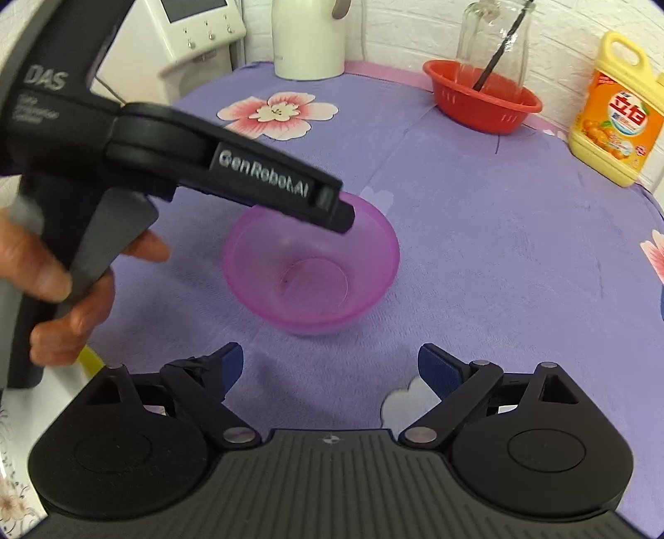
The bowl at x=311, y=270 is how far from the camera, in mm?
210

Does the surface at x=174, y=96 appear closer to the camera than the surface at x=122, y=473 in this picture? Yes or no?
No

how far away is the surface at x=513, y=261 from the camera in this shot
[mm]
223

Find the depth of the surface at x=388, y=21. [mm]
423

